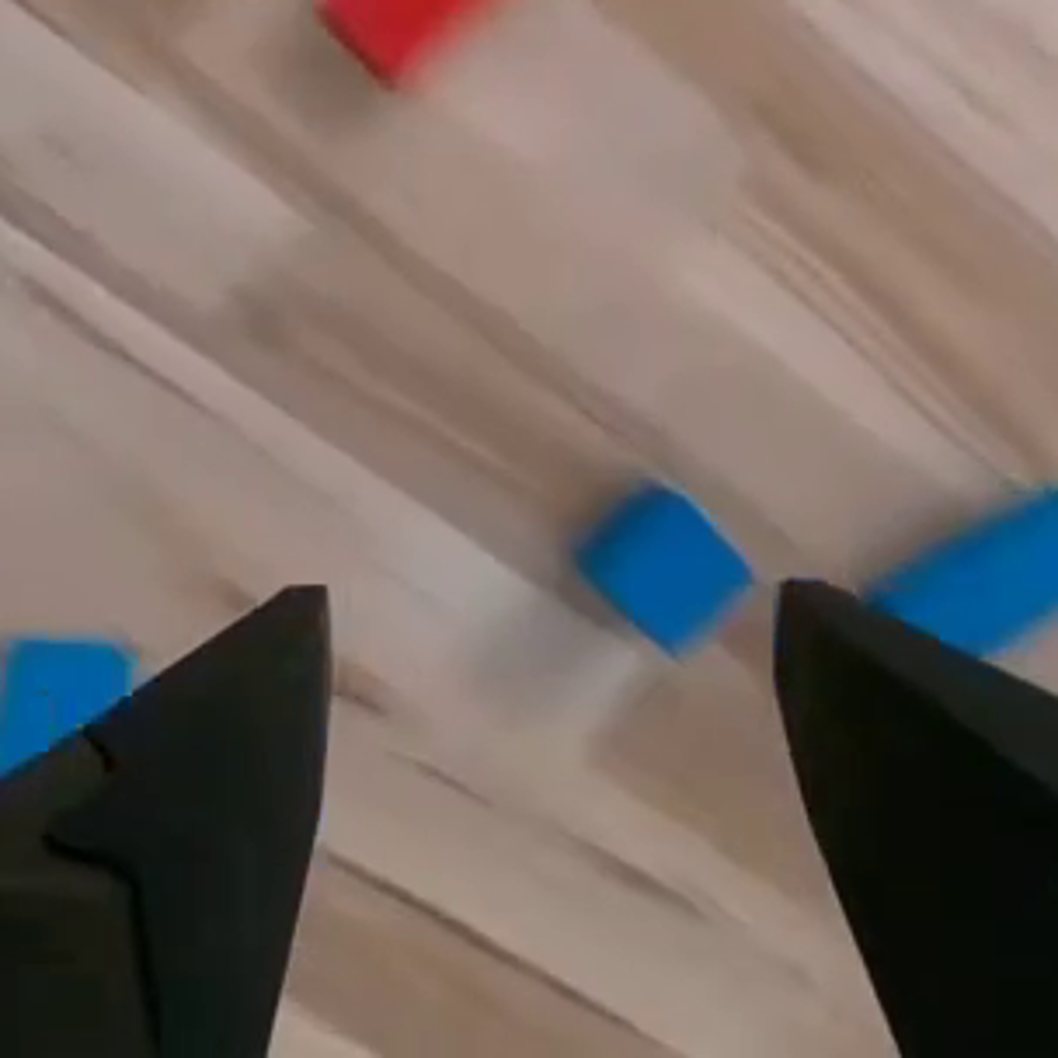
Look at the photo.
Edge to edge, the blue cube at pixel 659,558 spans 39 mm.
From where the picture was taken, the blue cube at pixel 659,558 is about 291 mm away.
